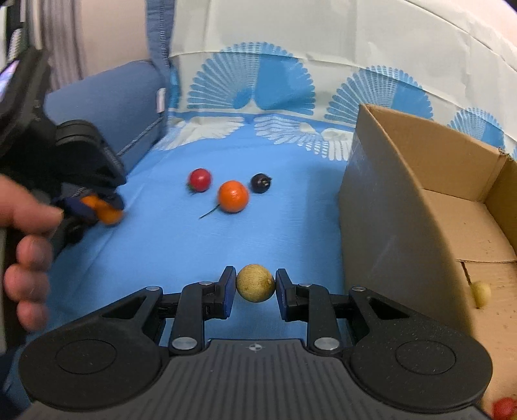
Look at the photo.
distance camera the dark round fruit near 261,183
Approximately 31.9 centimeters.

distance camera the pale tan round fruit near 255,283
Approximately 12.8 centimeters.

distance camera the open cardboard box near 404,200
Approximately 13.2 centimeters.

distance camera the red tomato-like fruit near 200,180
Approximately 31.6 centimeters.

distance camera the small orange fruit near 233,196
Approximately 28.3 centimeters.

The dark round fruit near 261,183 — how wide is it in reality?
Approximately 2.8 centimeters.

